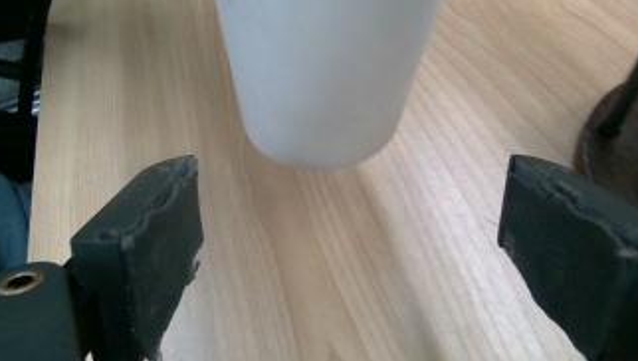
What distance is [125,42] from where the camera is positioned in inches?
10.92

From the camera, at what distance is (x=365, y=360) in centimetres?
16.0

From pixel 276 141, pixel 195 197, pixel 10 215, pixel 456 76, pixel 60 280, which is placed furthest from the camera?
pixel 10 215

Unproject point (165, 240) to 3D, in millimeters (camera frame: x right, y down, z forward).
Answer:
(-28, 11, 80)

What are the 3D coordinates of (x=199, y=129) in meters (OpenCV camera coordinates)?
(-0.064, -0.027, 0.229)

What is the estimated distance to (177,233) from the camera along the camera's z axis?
8.5 cm

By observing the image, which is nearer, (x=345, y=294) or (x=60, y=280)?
(x=60, y=280)

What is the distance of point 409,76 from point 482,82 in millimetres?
110

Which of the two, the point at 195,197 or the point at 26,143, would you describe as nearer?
the point at 195,197

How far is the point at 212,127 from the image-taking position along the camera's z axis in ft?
0.75

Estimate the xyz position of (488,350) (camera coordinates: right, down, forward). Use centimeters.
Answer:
(6.0, 5.9, 15.4)

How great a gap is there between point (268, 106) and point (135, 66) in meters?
0.18

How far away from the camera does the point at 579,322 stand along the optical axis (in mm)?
73

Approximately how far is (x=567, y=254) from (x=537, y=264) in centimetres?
1.0

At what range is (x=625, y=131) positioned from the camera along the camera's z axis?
0.17 meters

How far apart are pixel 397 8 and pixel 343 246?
0.11m

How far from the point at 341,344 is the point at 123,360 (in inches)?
4.14

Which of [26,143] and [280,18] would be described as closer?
[280,18]

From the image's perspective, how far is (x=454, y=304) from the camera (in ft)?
0.54

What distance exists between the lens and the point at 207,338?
174 millimetres

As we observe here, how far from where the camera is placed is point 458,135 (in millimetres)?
199

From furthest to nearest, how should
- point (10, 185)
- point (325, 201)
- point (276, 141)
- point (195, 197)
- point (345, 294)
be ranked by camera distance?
point (10, 185), point (325, 201), point (345, 294), point (276, 141), point (195, 197)

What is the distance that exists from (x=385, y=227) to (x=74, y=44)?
24.8cm
